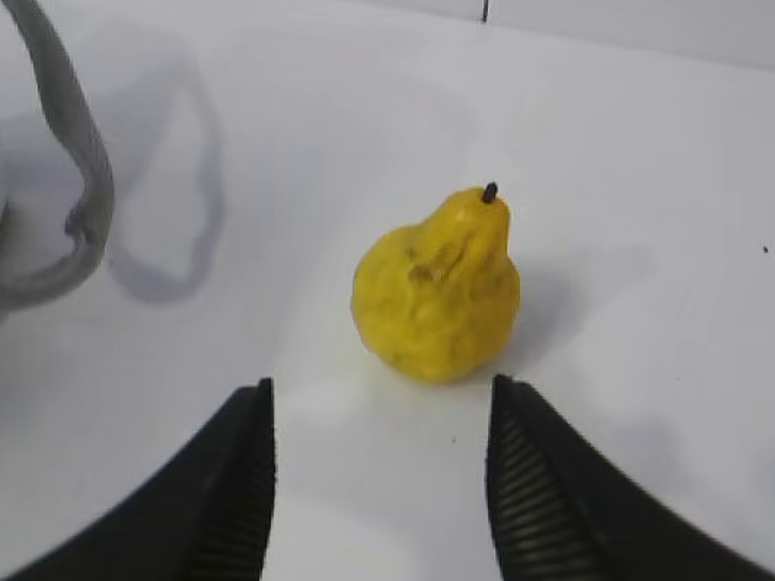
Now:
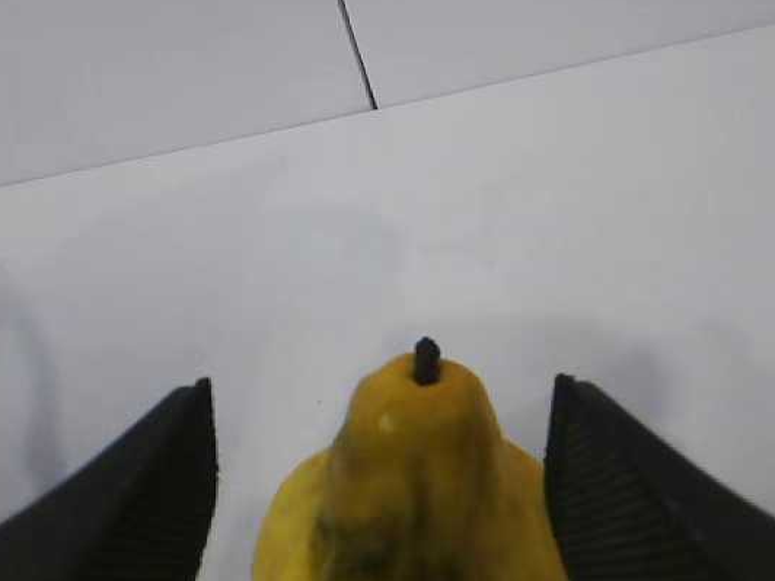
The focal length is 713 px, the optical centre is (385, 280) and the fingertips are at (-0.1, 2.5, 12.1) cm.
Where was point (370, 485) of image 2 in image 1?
[443, 238]
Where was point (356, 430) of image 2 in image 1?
[444, 212]
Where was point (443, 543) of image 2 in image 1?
[462, 276]
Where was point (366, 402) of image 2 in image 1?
[454, 202]
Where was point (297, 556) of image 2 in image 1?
[392, 263]
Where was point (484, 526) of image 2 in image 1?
[483, 276]
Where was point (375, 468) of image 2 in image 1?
[448, 231]
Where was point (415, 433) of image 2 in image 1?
[472, 222]
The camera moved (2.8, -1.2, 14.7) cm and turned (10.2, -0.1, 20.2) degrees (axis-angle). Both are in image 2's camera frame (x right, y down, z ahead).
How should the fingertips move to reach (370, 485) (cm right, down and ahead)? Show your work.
Match in image 1: (443, 238)
Lens distortion: small
Corrected for the turn = (443, 238) rotated by (-10.2, 0.1, -20.2) degrees = (449, 345)
Disparity in y = 345 - 485 = -140 px
Pixels from centre = 345 - 280 = 65 px
Depth = (focal length · move down - pixels from centre · move ahead) / disparity = (713 · (-1.2) - 65 · 14.7) / (-140) = (-855.6 - 955.5) / (-140) = -1811.1 / (-140) = 12.9 cm
Right of the camera = (x - centre x) · depth / focal length = (370 - 385) · 12.9 / 713 = -0.3 cm
Down from the camera = (y - centre y) · depth / focal length = (485 - 280) · 12.9 / 713 = 3.7 cm
Offset = (right, down, depth) - fingertips = (-0.3, 3.7, 12.9) - (-0.1, 2.5, 12.1) = (-0.2, 1.2, 0.8) cm
Between the fingers? maybe
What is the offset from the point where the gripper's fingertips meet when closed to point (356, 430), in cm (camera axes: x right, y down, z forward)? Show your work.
Match in image 1: (444, 212)
Lens distortion: small
Corrected for the turn = (444, 212) rotated by (-10.2, 0.1, -20.2) degrees = (440, 320)
Disparity in y = 320 - 430 = -110 px
Pixels from centre = 320 - 280 = 40 px
Depth = (focal length · move down - pixels from centre · move ahead) / disparity = (713 · (-1.2) - 40 · 14.7) / (-110) = (-855.6 - 588) / (-110) = -1443.6 / (-110) = 13.1 cm
Right of the camera = (x - centre x) · depth / focal length = (356 - 385) · 13.1 / 713 = -0.5 cm
Down from the camera = (y - centre y) · depth / focal length = (430 - 280) · 13.1 / 713 = 2.8 cm
Offset = (right, down, depth) - fingertips = (-0.5, 2.8, 13.1) - (-0.1, 2.5, 12.1) = (-0.4, 0.3, 1.0) cm
Between the fingers? maybe
